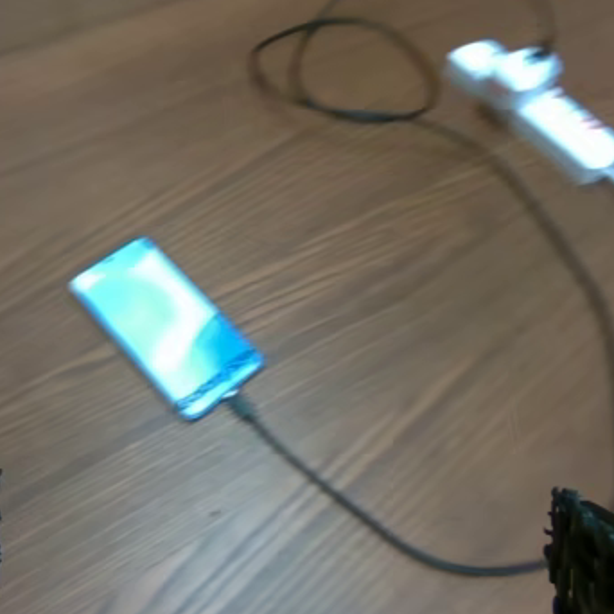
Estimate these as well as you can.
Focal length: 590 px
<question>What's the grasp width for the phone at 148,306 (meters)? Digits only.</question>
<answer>0.075</answer>
